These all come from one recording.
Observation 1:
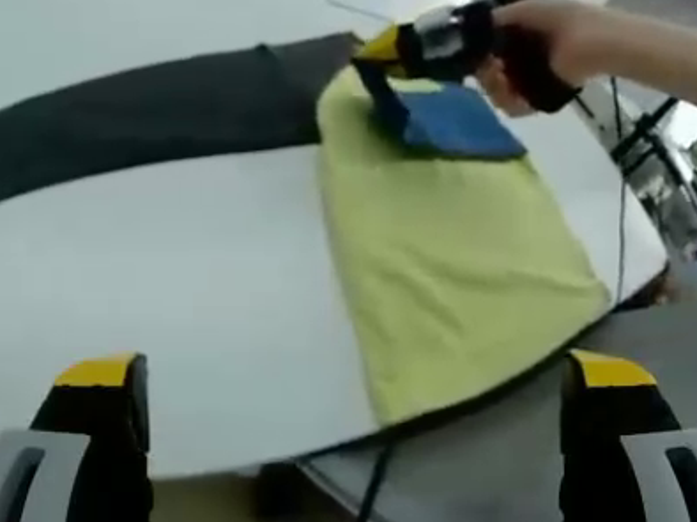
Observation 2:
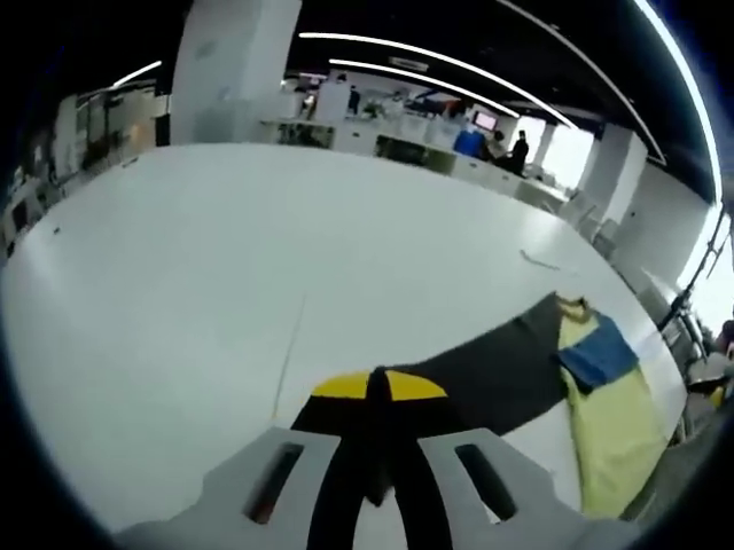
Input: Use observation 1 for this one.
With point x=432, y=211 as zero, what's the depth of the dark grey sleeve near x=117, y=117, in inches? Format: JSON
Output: {"result_in": -4.0}
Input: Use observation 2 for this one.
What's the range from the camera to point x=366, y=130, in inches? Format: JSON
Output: {"result_in": 77.8}
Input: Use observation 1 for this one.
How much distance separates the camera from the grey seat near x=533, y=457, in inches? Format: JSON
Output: {"result_in": 10.3}
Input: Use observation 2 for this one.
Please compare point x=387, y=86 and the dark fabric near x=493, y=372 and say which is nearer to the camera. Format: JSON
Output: {"result": "dark fabric near x=493, y=372"}
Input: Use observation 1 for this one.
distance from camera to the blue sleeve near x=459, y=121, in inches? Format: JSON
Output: {"result_in": 17.6}
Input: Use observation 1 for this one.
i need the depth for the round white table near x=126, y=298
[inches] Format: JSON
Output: {"result_in": 7.3}
